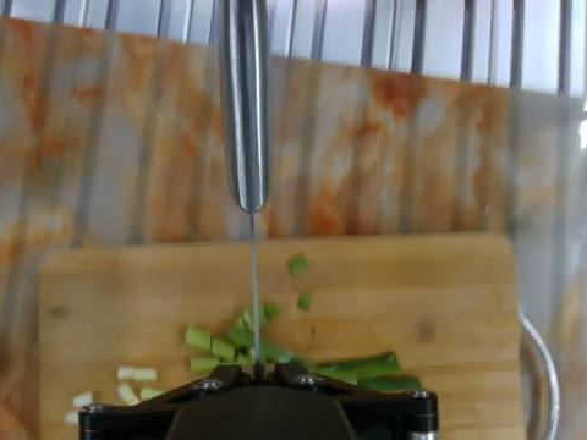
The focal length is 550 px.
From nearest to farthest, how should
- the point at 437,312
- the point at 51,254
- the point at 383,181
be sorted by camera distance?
the point at 51,254 < the point at 437,312 < the point at 383,181

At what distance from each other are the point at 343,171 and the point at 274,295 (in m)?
0.110

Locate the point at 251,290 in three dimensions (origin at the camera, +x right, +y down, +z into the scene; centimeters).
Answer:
(-3.0, 5.0, 39.1)

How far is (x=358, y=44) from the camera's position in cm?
44.6

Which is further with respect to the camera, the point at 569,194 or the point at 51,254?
the point at 569,194

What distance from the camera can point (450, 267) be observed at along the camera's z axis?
41.0cm

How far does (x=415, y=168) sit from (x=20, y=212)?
29.9 centimetres

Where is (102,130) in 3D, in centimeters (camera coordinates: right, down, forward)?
(-14.5, -6.8, 41.2)

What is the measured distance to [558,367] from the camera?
42.5cm

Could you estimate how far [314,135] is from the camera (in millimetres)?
430

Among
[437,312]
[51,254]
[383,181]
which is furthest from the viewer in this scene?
[383,181]

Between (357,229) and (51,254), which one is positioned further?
(357,229)

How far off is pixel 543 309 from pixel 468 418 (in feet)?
0.339

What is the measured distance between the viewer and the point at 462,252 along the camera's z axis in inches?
16.24

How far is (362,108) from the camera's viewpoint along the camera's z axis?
1.436ft

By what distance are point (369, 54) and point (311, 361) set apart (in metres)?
0.243

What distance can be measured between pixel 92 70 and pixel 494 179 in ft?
1.056

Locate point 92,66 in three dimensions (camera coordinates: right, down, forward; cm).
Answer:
(-15.4, -11.7, 41.8)

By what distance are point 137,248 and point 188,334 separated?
0.232 feet

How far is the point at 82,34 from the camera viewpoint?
42.1cm

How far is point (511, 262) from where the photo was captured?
41.5 centimetres

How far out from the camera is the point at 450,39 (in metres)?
0.455

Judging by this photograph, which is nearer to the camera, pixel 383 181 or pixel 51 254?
pixel 51 254
